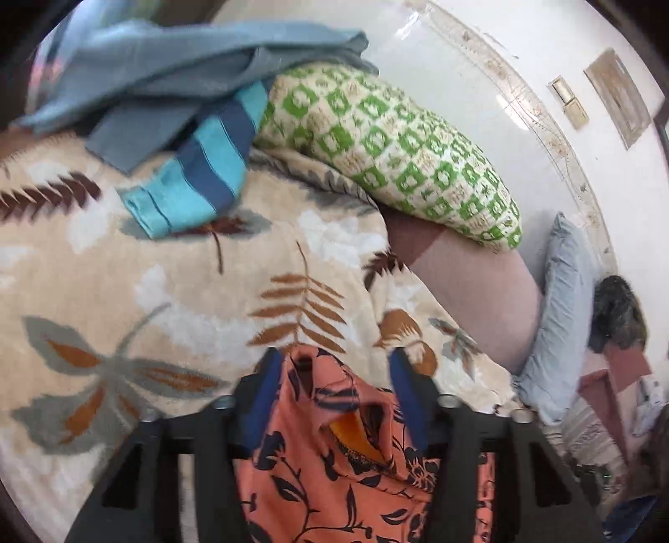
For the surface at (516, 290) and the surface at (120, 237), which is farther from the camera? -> The surface at (516, 290)
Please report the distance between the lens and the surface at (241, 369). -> 17.7 centimeters
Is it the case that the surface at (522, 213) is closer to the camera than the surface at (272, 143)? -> No
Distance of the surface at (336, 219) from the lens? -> 35.5 centimeters
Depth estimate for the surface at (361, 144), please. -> 31.4 centimeters
